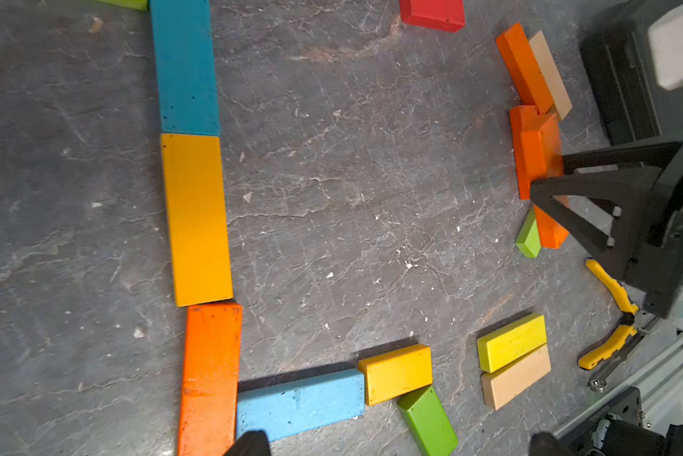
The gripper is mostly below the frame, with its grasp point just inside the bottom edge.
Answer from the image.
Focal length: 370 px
Input: Distance-wise, which is closer to the fingertips: the orange block at pixel <208, 390> or the red block at pixel <430, 1>?
Output: The orange block
Input: After going 32 cm forward, am I still short of the dark green block at pixel <422, 411>?
Output: No
Input: gripper has to go right for the dark green block at pixel <422, 411>?
Output: Yes
